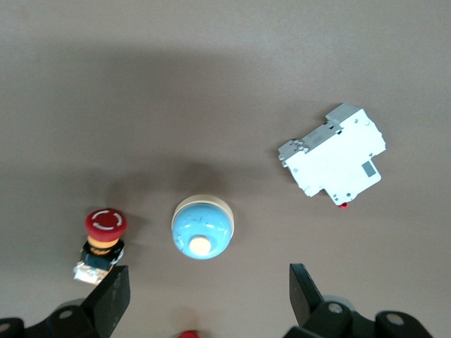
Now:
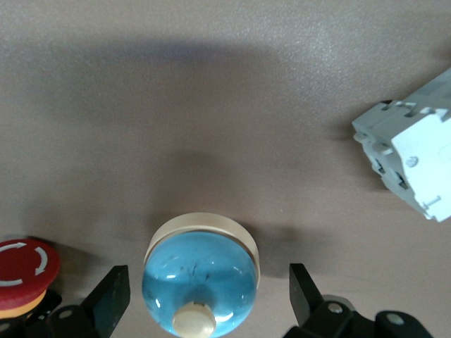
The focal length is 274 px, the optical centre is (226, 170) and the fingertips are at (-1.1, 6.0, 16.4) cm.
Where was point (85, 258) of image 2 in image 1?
[138, 220]
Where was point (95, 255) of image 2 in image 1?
[144, 219]
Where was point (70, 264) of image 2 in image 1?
[130, 224]
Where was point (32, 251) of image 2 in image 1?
[112, 215]
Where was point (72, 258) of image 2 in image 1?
[131, 220]
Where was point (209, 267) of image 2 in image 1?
[207, 219]
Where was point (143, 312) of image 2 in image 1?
[168, 251]
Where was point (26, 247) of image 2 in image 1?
[109, 213]
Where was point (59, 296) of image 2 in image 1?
[123, 242]
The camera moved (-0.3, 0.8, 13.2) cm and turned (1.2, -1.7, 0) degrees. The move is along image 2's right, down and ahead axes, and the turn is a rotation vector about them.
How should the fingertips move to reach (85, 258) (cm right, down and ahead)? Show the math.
In image 1: (138, 220)
Lens distortion: small
With the camera's turn undone = (138, 220) rotated by (-1.2, 1.7, 0) degrees = (147, 225)
Disparity in x = 147 - 85 = 62 px
Pixels from centre = 147 - 226 = -79 px
Depth = (focal length * move right - pixels from centre * move ahead) / disparity = (274 * (-0.3) - (-79) * 13.2) / 62 = (-82.2 - (-1042.8)) / 62 = 960.6 / 62 = 15.5 cm
Right of the camera ~ -8.1 cm
Down from the camera ~ 5.1 cm
From the fingertips = (right, down, depth) - fingertips = (-8.1, 5.1, 15.5) - (-1.1, 6.0, 16.4) = (-7.0, -0.9, -0.9) cm
Between the fingers? no
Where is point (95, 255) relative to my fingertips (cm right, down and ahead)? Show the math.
In image 1: (144, 219)
Lens distortion: small
With the camera's turn undone = (144, 219) rotated by (-1.2, 1.7, 0) degrees = (152, 225)
Disparity in x = 152 - 95 = 57 px
Pixels from centre = 152 - 226 = -74 px
Depth = (focal length * move right - pixels from centre * move ahead) / disparity = (274 * (-0.3) - (-74) * 13.2) / 57 = (-82.2 - (-976.8)) / 57 = 894.6 / 57 = 15.7 cm
Right of the camera ~ -7.6 cm
Down from the camera ~ 5.0 cm
From the fingertips = (right, down, depth) - fingertips = (-7.6, 5.0, 15.7) - (-1.1, 6.0, 16.4) = (-6.5, -1.0, -0.7) cm
Between the fingers? no
